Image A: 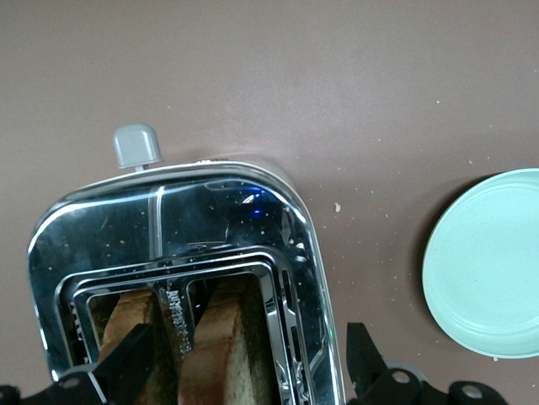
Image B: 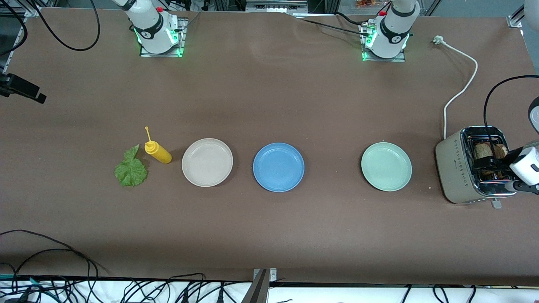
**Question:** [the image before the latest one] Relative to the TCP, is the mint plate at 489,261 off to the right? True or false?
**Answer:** true

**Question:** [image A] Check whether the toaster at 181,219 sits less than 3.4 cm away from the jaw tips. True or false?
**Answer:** false

